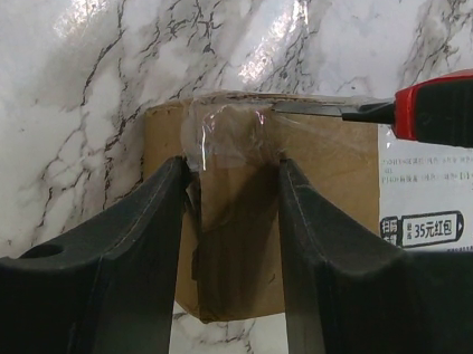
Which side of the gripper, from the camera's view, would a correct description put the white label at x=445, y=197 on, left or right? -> right
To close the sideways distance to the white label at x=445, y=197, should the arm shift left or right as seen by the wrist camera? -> right
